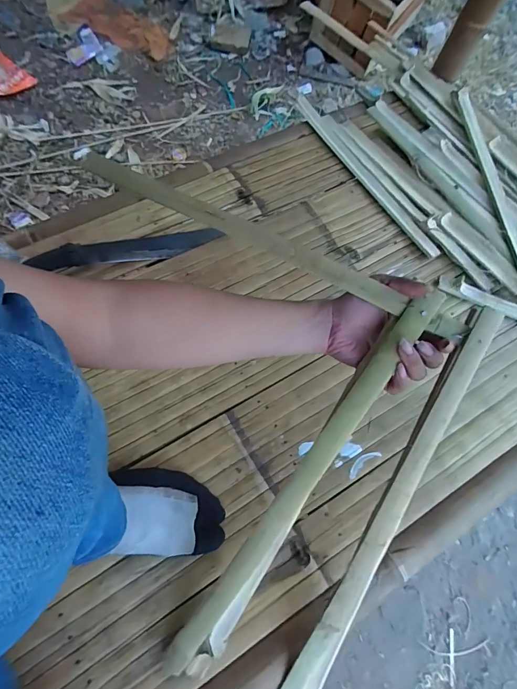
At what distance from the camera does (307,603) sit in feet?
1.44

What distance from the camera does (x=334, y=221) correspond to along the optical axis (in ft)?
2.23

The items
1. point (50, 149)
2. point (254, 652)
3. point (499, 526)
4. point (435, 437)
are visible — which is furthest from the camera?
point (50, 149)

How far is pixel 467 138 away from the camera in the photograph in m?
0.77

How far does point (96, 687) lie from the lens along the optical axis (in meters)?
0.39

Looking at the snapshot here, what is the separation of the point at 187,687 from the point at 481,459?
1.540 ft

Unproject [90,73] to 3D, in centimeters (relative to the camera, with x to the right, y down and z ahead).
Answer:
(-83.5, -134.9, 178.3)

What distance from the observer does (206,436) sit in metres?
0.52

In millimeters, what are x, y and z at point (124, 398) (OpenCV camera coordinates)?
(-198, 80, 529)

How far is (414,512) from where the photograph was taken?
0.49m

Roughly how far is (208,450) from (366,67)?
2214mm

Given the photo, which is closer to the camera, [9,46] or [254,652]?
[254,652]

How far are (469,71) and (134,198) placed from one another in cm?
217.2

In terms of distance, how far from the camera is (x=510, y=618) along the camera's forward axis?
991 millimetres

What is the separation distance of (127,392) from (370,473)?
1.208 feet

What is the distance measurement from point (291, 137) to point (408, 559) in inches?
31.00

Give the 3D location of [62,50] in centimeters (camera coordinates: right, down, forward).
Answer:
(-102.6, -153.7, 187.2)

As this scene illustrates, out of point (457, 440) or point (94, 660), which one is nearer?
point (94, 660)

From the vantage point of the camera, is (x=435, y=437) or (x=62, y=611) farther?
(x=62, y=611)

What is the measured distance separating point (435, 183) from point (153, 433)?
2.319ft

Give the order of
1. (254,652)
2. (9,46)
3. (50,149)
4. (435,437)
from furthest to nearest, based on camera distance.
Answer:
(9,46) > (50,149) > (254,652) > (435,437)

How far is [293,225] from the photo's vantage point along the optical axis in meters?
0.68

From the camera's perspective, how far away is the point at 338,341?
1.318 ft
